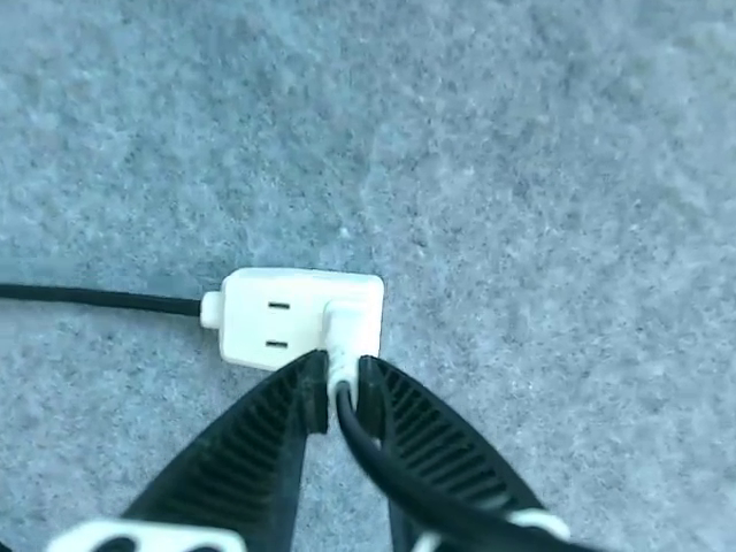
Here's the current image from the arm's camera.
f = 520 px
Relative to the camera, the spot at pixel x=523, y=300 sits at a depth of 18 cm.
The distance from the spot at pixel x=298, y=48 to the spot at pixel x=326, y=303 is 8 cm.
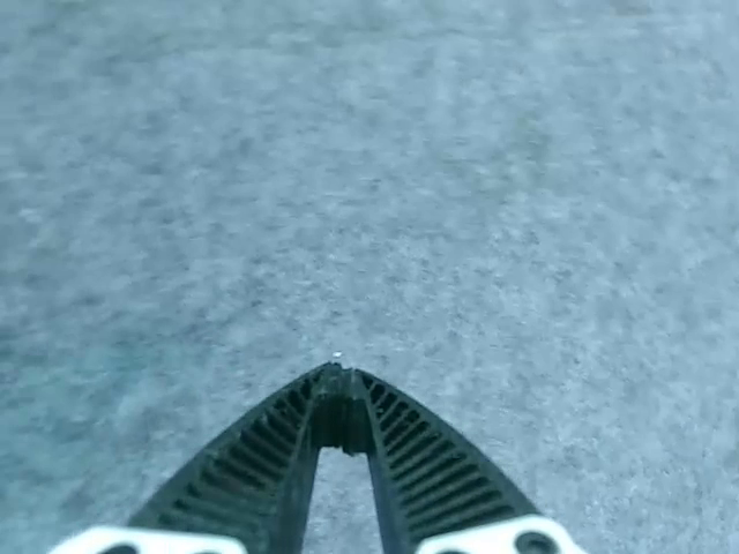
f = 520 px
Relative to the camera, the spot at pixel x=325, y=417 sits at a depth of 11 cm.
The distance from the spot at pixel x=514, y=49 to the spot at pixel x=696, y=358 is 15 cm.
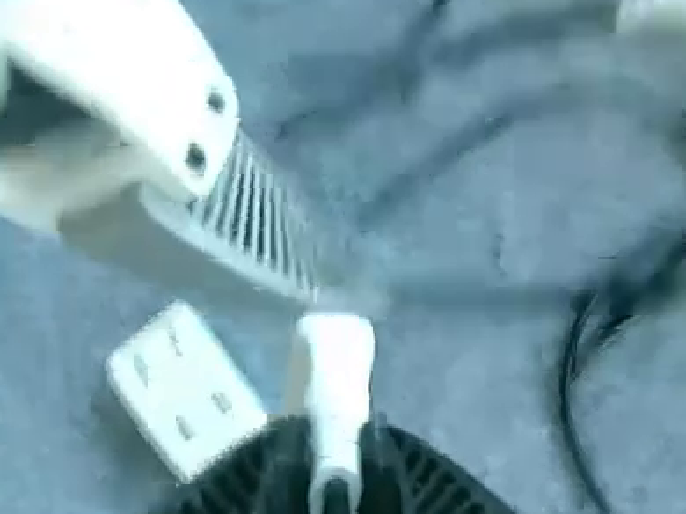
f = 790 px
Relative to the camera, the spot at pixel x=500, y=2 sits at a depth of 30 cm.
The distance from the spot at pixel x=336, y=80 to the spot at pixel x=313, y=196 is 5 cm.
